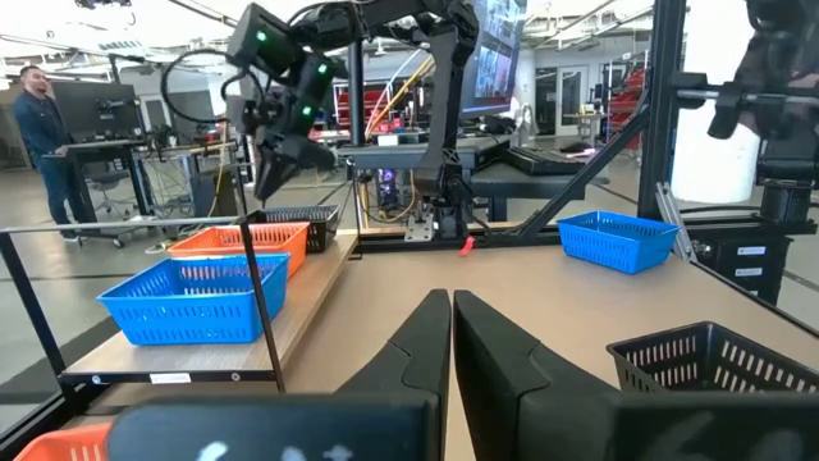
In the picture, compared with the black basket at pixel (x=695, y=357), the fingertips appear higher.
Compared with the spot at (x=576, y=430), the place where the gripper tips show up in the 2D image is higher.
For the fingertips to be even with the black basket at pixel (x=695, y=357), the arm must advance 21.1 cm.
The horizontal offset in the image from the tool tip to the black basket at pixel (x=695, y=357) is 24.1 cm to the right.
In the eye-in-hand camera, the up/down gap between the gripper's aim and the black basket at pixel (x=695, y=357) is 17.2 cm down.
